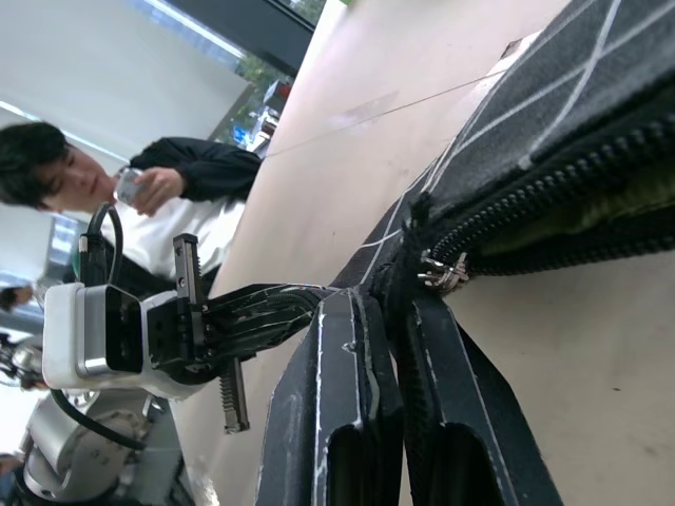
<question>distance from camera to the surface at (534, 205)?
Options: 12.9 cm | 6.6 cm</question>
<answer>6.6 cm</answer>
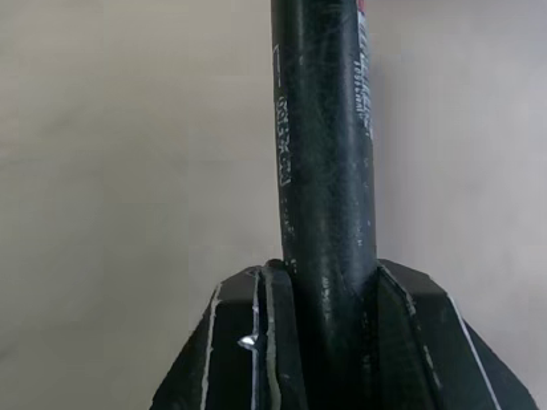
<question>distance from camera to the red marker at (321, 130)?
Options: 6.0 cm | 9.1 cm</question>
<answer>9.1 cm</answer>
